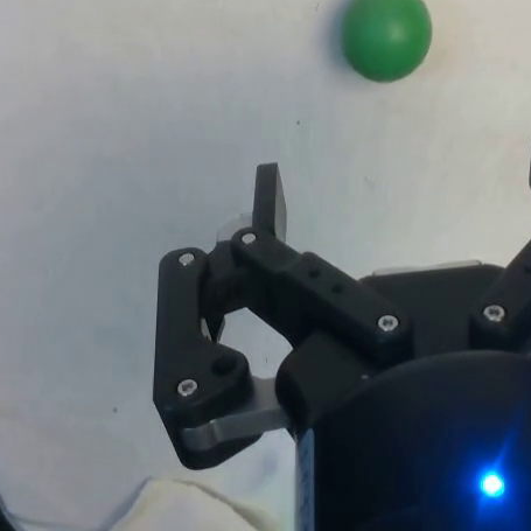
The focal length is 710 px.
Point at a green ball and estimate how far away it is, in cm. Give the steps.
Location: (385, 32)
Edges: (339, 31), (431, 31)
Size in pixels = 431 - 339 = 92 px
Real size ~ 4.3 cm
Depth = focal length * real size / size in pixels = 710 * 4.3 / 92 = 33.2 cm
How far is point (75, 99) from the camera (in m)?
0.384
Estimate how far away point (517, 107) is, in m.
0.382
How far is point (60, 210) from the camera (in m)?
0.431
